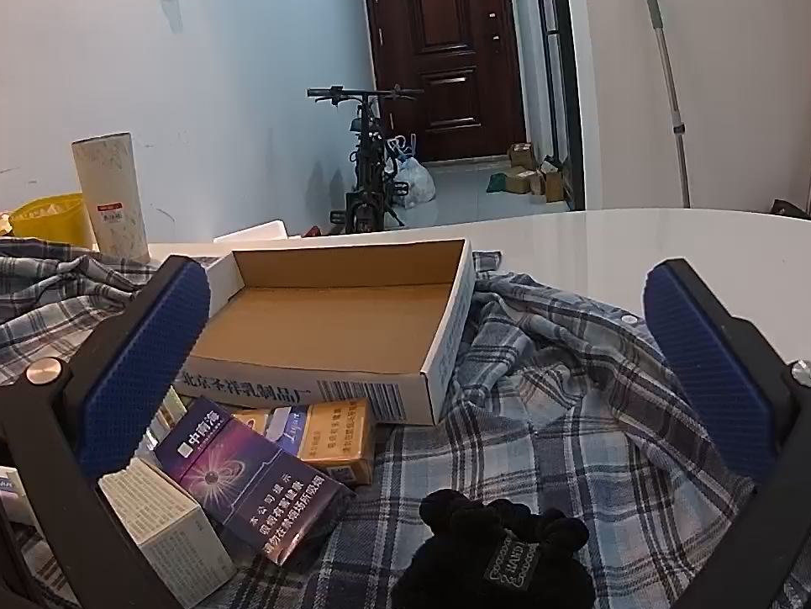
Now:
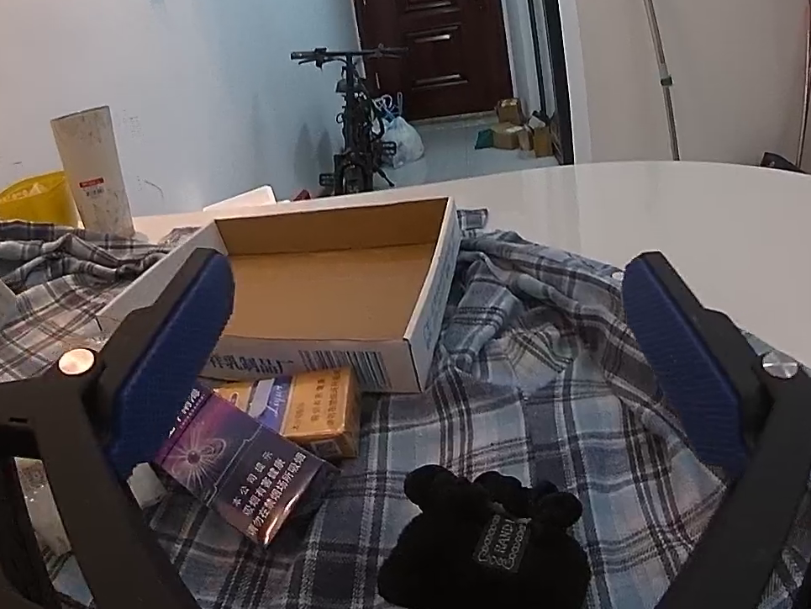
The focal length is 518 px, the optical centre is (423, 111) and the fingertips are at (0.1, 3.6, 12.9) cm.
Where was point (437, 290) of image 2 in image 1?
[452, 329]
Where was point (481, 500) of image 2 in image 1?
[493, 524]
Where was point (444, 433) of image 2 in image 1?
[456, 464]
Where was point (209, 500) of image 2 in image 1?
[225, 519]
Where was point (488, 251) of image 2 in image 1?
[502, 292]
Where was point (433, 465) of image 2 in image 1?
[448, 490]
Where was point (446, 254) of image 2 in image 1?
[462, 294]
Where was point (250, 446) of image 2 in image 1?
[268, 468]
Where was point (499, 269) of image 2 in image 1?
[512, 310]
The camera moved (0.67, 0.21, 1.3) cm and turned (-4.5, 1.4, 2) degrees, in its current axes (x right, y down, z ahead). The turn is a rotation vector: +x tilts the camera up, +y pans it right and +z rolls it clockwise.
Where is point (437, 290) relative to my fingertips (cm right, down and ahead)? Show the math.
Same point in image 1: (452, 329)
Lens distortion: too large to triangulate
Estimated depth ≈ 30.1 cm
Right of the camera ≈ 0.9 cm
Down from the camera ≈ 10.9 cm
Offset = (right, down, depth) − fingertips = (0.9, 10.9, 30.1) − (0.1, 3.6, 12.9) = (0.8, 7.3, 17.2) cm
Between the fingers? no
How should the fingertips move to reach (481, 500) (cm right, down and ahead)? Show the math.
Same point in image 1: (493, 524)
Lens distortion: too large to triangulate
Estimated depth ≈ 13.6 cm
Right of the camera ≈ 2.0 cm
Down from the camera ≈ 13.0 cm
Offset = (right, down, depth) − fingertips = (2.0, 13.0, 13.6) − (0.1, 3.6, 12.9) = (1.9, 9.4, 0.7) cm
Between the fingers? no
